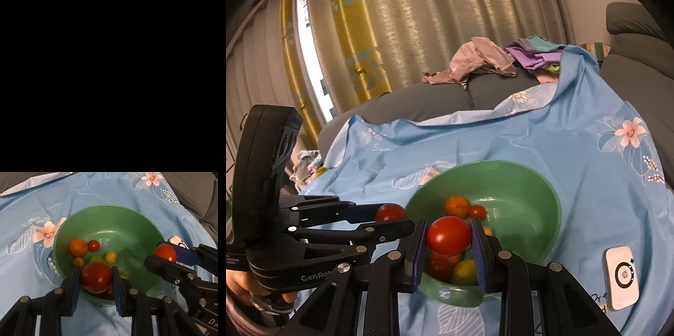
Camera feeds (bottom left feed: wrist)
Any idea how wide the large red tomato at (96, 279) is? Tell me briefly.
3.1cm
Which one is closer to the lens, the blue floral cloth at (3, 234) or the large red tomato at (96, 279), in this image? Tell me briefly.
Going with the large red tomato.
